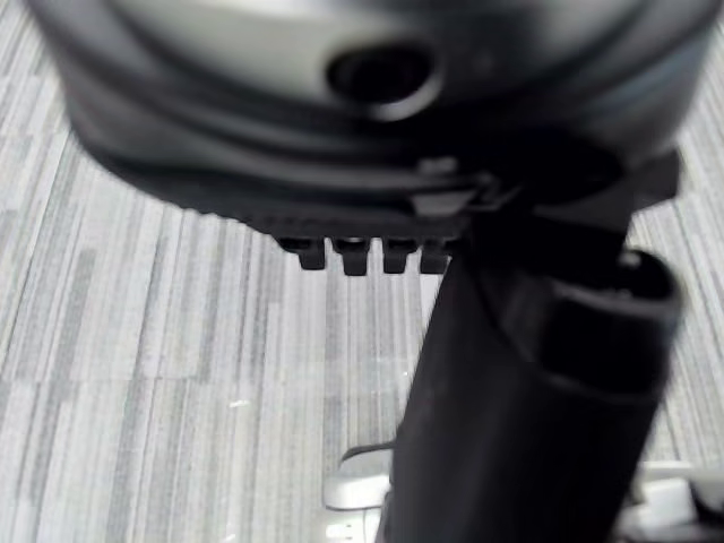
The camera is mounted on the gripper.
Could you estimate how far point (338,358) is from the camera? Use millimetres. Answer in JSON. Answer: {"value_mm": 626}
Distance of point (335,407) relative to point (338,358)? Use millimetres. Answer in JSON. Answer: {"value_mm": 87}
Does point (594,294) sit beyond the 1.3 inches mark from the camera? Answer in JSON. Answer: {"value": true}
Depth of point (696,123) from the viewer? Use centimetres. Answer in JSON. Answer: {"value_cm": 75.3}
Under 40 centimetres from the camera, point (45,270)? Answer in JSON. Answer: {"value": false}
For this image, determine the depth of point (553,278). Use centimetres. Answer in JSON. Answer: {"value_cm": 4.9}
